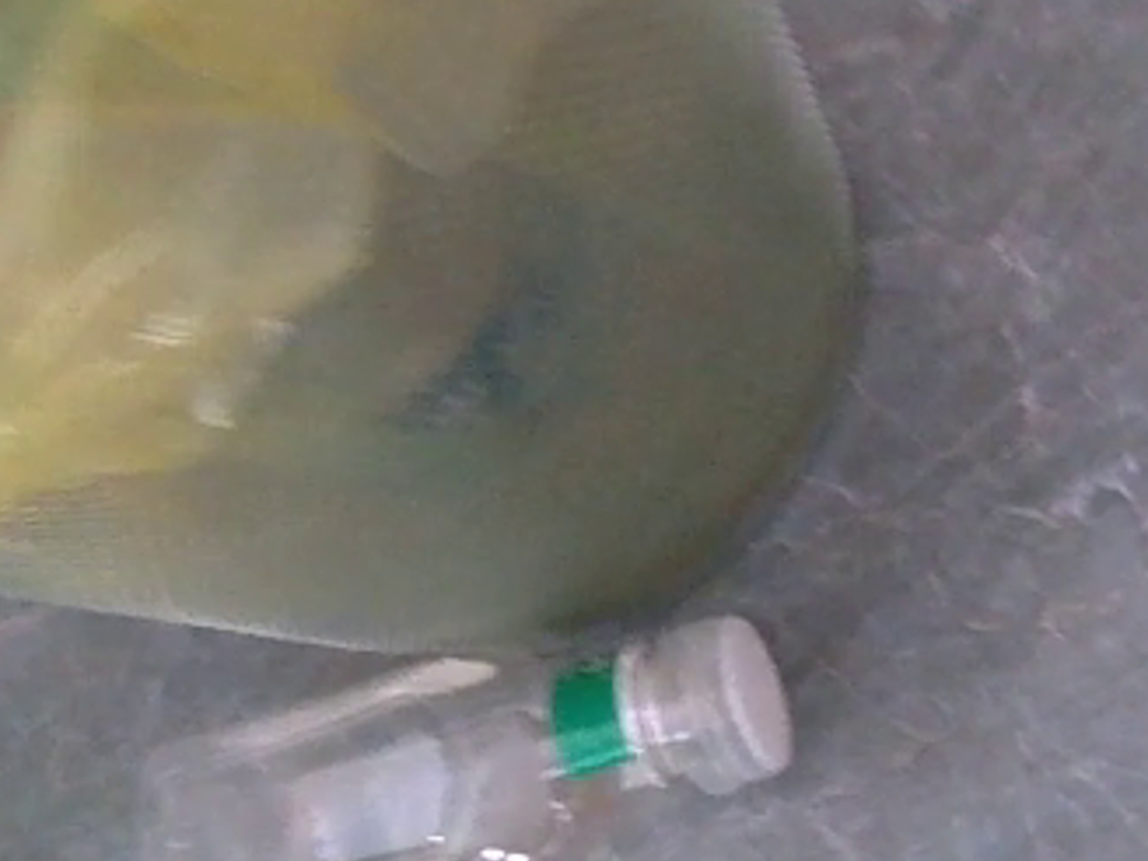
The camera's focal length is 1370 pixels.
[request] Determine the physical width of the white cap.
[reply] Best guess: 3.9 centimetres.
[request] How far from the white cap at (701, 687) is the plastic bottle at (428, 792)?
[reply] approx 7.2 centimetres
